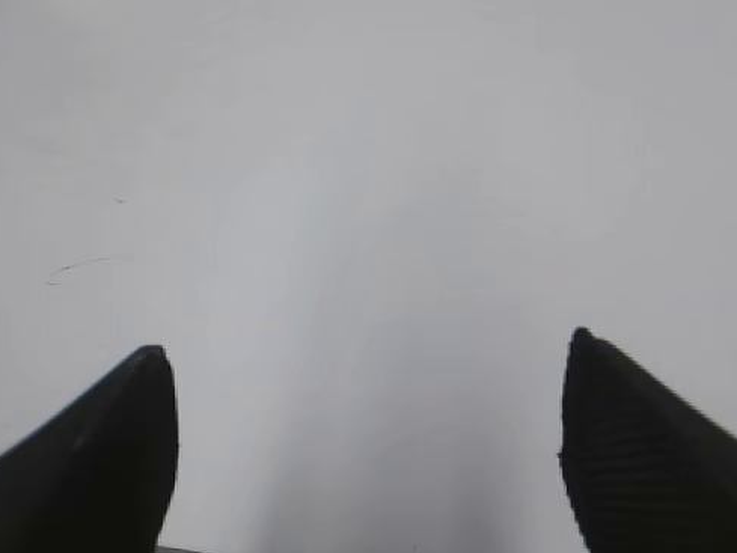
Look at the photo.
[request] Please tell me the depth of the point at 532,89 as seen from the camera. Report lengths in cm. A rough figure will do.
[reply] The camera is 47 cm from the point at 532,89.
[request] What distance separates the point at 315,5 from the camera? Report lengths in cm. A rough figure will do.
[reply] Looks like 49 cm.
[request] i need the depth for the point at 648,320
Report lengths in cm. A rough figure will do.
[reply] Approximately 39 cm.
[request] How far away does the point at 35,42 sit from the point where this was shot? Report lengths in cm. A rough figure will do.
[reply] Around 45 cm.
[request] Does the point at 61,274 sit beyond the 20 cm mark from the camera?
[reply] yes
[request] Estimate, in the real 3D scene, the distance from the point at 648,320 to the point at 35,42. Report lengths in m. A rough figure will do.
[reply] Best guess: 0.39 m.
